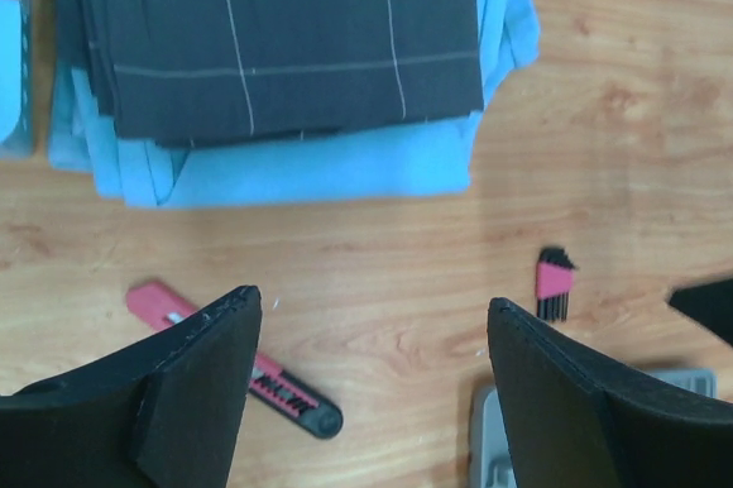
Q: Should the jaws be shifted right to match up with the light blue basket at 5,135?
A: nope
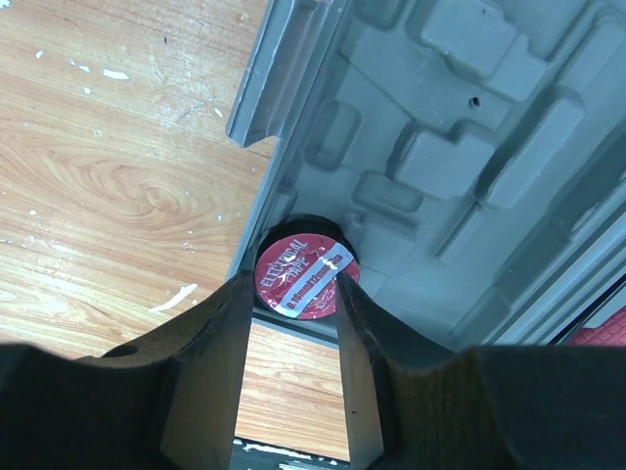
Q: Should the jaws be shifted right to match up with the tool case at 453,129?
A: yep
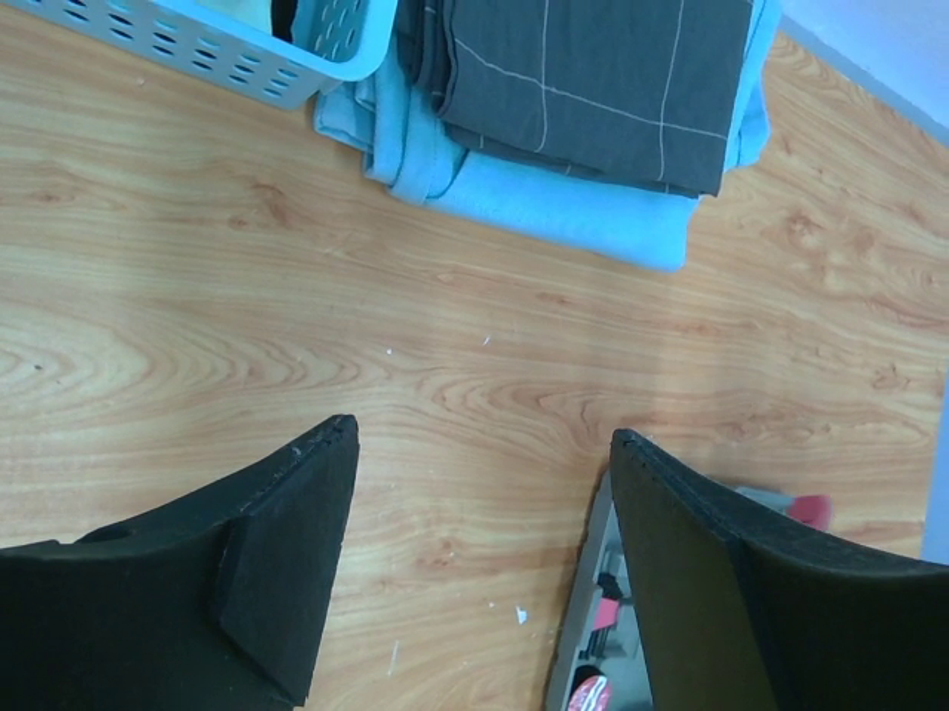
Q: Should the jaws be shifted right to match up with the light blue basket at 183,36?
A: nope
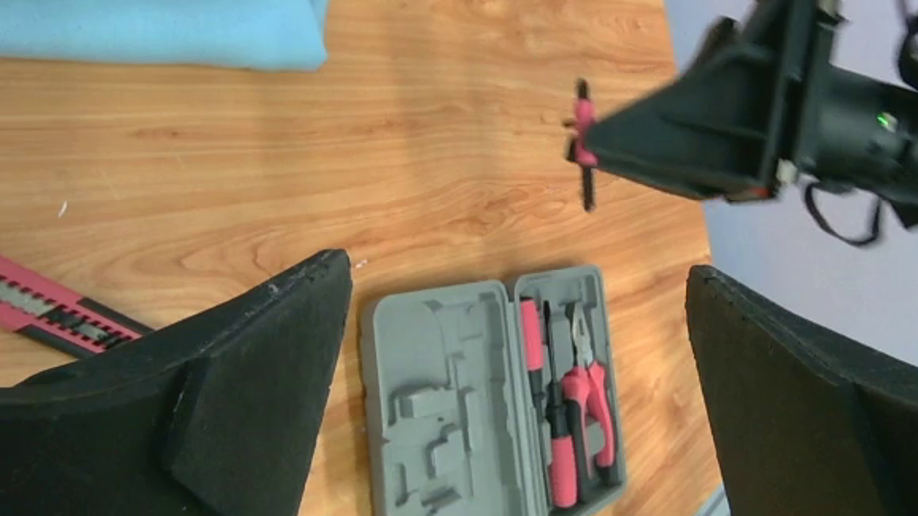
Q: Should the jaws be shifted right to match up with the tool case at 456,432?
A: nope
